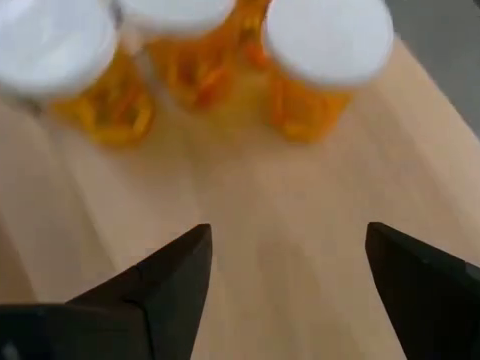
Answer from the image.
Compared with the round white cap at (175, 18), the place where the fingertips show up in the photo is lower.
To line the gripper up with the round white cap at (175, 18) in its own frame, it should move 4 cm left and 7 cm up.
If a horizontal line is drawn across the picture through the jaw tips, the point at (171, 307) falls below it.
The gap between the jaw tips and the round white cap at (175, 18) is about 8 cm.
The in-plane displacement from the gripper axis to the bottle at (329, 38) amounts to 1 cm right and 6 cm up.
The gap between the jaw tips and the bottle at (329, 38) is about 7 cm.
